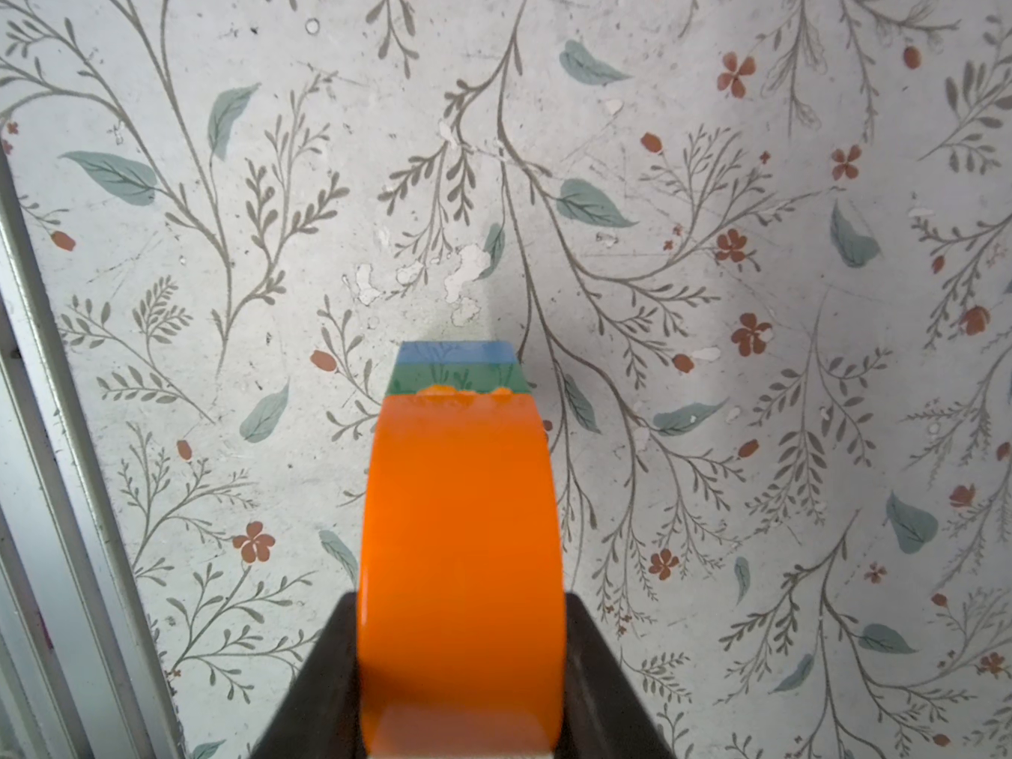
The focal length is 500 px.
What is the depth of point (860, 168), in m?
0.194
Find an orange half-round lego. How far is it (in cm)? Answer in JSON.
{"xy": [462, 577], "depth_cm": 7.7}
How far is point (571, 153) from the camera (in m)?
0.189
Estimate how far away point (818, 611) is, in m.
0.243
